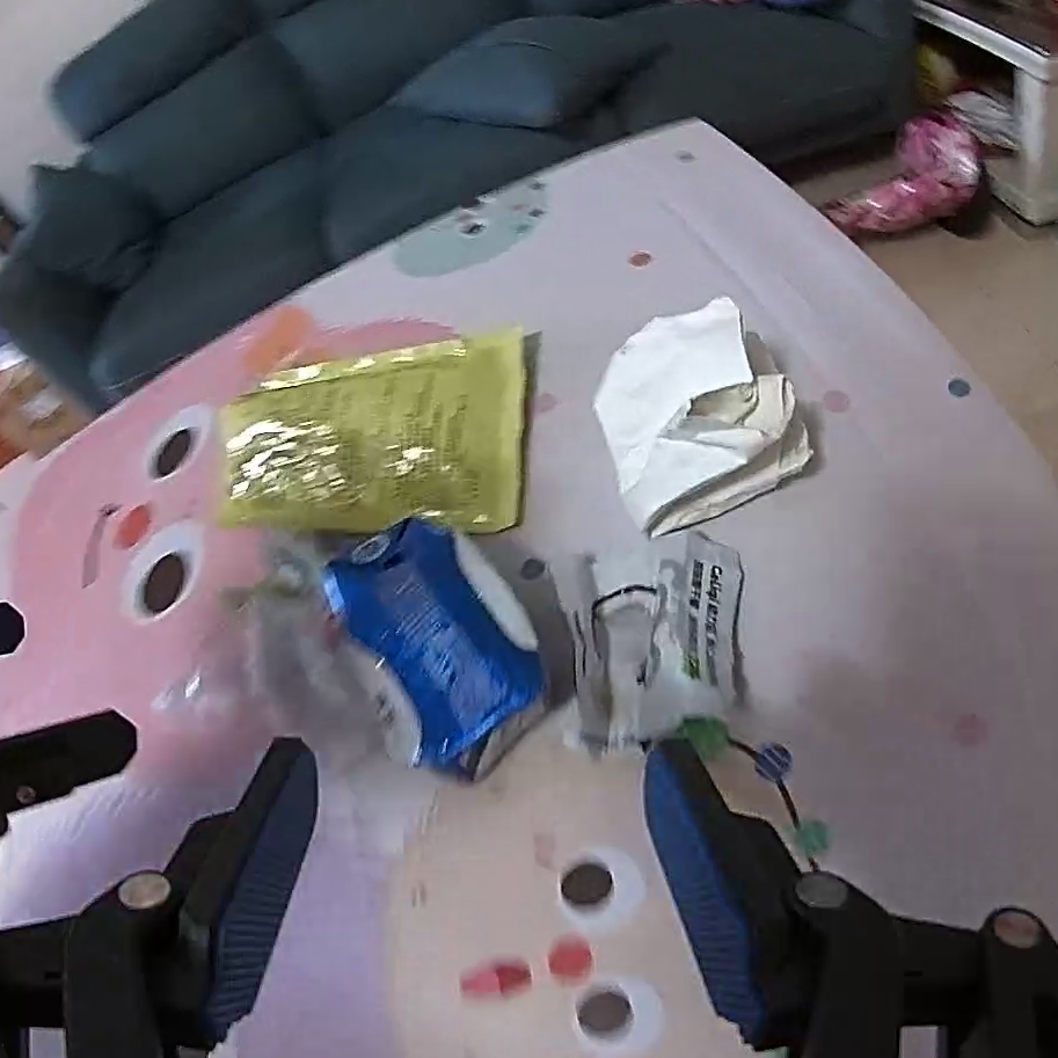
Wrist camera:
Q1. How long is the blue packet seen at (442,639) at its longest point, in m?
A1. Approximately 0.097 m.

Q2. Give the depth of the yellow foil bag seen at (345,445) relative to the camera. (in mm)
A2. Around 325 mm.

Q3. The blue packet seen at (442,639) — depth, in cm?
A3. 23.8 cm, roughly.

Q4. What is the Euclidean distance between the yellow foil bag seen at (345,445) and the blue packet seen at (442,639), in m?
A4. roughly 0.129 m

